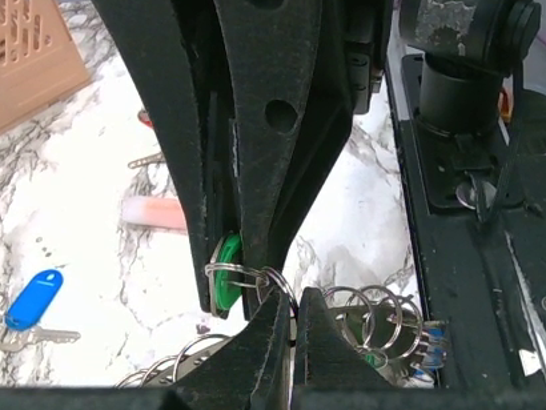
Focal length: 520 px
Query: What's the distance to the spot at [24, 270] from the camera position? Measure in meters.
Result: 0.383
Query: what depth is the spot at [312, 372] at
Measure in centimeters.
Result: 8.5
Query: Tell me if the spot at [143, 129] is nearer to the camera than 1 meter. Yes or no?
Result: Yes
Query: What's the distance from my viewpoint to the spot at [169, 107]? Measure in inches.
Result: 5.3
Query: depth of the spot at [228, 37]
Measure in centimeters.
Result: 11.2
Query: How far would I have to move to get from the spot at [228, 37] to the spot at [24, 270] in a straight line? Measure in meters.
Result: 0.329
